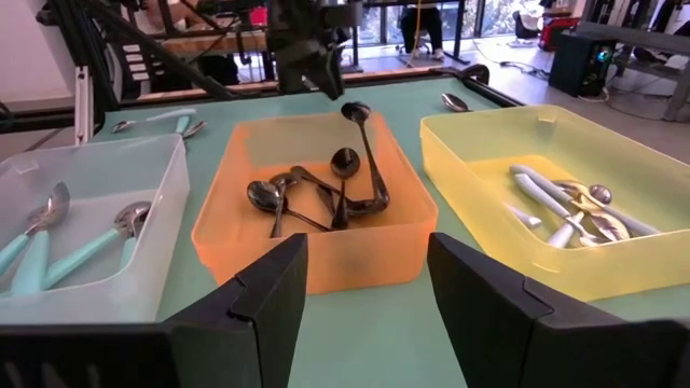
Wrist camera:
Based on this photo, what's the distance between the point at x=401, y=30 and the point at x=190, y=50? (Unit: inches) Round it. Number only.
134
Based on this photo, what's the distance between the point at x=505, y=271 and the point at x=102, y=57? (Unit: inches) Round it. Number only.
34
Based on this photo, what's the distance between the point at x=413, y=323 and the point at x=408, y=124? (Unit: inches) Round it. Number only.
17
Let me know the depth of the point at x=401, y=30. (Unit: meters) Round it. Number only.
4.53
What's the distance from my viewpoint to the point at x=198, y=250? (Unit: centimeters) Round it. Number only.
26
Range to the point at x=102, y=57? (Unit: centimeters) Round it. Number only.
71
